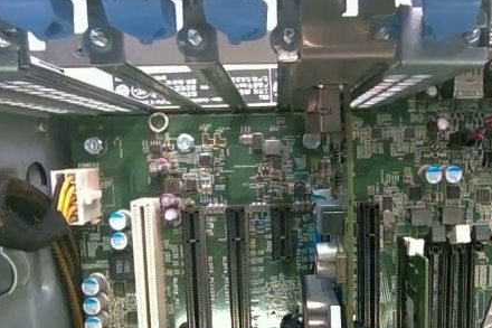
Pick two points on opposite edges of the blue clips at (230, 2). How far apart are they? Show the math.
Actual size ≈ 1.2 cm
Endpoints: (202, 2), (265, 2)
Size in the image = 265 − 202 = 63 px
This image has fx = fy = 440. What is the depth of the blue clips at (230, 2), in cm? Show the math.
Distance = focal length × actual size ÷ size in the image = 440 × 1.2 ÷ 63 = 8.4 cm
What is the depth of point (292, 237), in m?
0.21
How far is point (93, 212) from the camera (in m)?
0.19
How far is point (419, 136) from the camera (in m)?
0.21
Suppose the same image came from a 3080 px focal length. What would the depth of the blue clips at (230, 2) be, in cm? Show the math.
Distance = focal length × actual size ÷ size in the image = 3080 × 1.2 ÷ 63 = 58.7 cm
